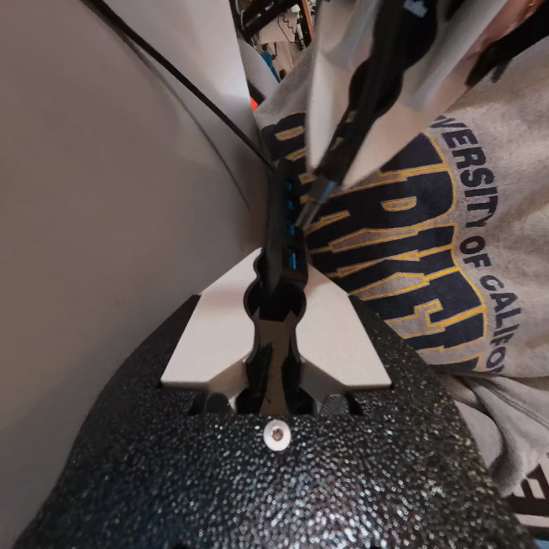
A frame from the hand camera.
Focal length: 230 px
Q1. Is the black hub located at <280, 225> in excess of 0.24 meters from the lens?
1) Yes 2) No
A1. 2

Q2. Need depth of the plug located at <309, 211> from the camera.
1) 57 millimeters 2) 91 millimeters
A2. 2

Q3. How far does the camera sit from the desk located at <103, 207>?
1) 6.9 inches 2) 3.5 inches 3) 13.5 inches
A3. 2

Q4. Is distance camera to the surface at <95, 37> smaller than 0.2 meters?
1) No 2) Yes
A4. 2

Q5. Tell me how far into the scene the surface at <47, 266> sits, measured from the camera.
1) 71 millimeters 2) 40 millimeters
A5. 1

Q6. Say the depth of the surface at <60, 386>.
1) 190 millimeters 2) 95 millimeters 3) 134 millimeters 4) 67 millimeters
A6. 4

